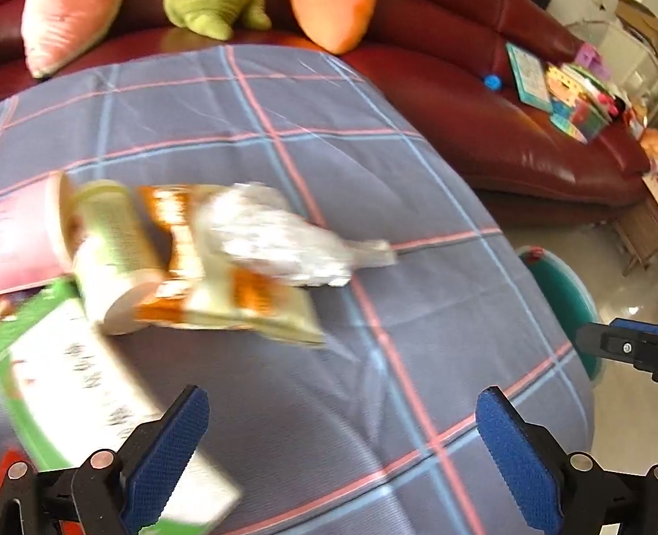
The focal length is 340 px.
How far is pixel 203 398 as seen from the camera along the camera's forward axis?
0.337 ft

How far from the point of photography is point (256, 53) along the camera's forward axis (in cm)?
44.7

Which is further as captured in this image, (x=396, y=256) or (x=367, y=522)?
(x=396, y=256)

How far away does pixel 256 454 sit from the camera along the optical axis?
16.6 cm

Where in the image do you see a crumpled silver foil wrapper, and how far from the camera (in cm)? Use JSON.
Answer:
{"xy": [278, 240], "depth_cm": 16.3}

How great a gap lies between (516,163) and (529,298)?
58.0 centimetres

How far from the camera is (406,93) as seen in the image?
0.673 metres

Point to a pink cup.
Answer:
[10, 246]

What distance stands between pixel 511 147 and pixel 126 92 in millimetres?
806

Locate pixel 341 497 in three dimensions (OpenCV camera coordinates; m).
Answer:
(0.006, 0.130, 0.163)

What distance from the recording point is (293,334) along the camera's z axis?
197 millimetres

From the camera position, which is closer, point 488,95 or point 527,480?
point 527,480

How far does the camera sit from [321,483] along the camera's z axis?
0.165m

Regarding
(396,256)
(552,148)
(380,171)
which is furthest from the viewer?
(552,148)

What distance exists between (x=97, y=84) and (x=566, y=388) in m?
0.649

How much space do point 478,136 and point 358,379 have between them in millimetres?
680

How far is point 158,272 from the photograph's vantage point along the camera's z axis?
16.8 centimetres

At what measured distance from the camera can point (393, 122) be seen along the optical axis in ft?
1.357

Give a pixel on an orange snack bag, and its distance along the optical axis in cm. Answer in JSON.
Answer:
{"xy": [217, 298], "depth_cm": 16.7}

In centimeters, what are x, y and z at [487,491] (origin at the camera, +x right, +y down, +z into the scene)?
(11.1, 15.5, 18.2)

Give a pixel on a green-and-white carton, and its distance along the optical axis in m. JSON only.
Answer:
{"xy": [90, 398], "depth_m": 0.127}
